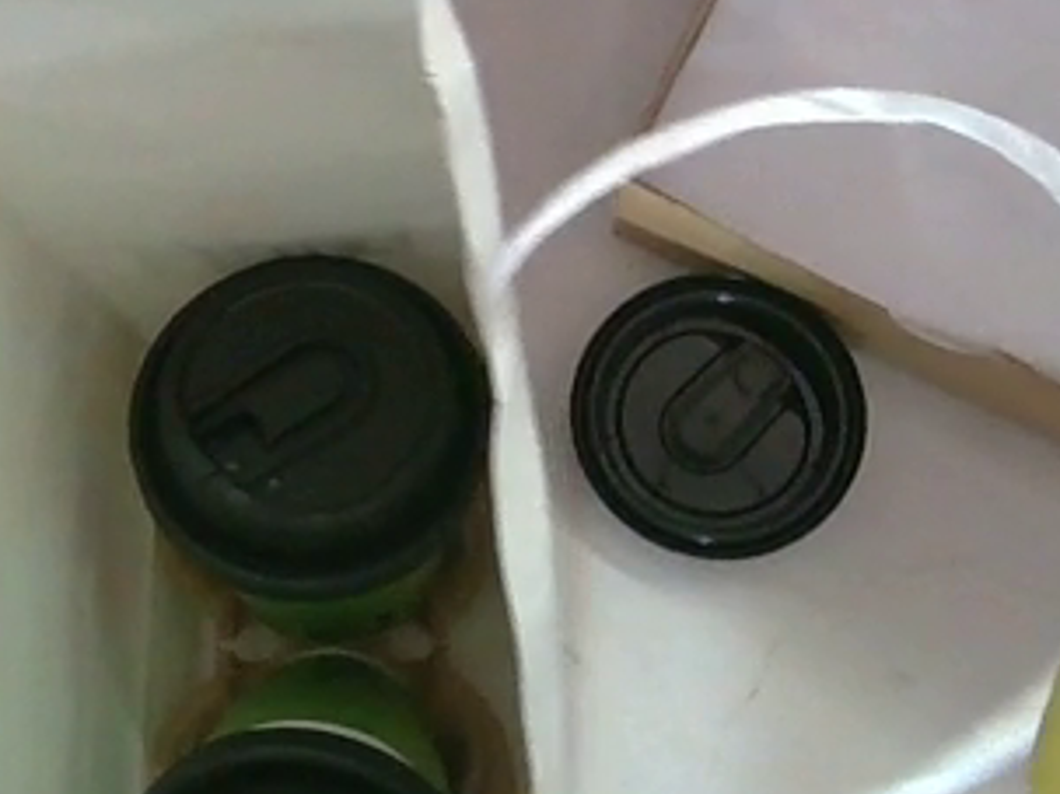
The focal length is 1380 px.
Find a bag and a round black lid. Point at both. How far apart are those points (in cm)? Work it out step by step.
Bag: at (33, 159), depth ≈ 29.8 cm
Round black lid: at (313, 403), depth ≈ 32.6 cm
Offset across the image ≈ 8.2 cm
Depth offset = 32.6 − 29.8 = 2.8 cm
Total distance = √(offset across the image² + depth offset²) = √(8.2² + 2.8²) = 8.7 cm
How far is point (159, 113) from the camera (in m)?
0.283
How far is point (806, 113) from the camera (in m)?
0.184
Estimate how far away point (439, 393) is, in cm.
32.9
